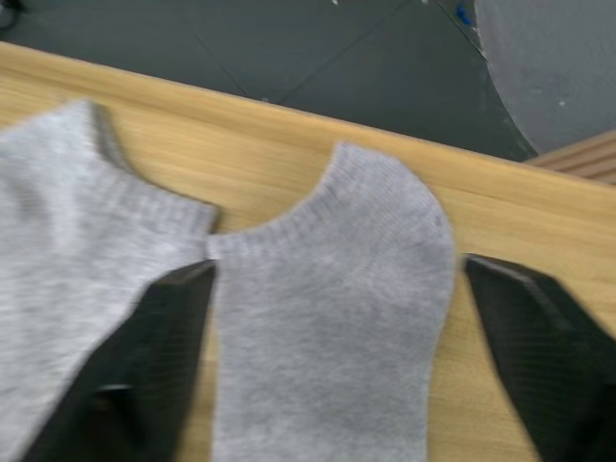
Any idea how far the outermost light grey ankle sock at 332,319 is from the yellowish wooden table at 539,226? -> About 105 mm
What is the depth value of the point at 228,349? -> About 140 mm
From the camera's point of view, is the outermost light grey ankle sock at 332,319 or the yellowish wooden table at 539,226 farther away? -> The yellowish wooden table
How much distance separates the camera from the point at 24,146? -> About 136 mm
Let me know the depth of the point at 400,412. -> About 146 mm
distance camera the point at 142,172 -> About 145 mm
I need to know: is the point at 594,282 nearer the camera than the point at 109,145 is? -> No
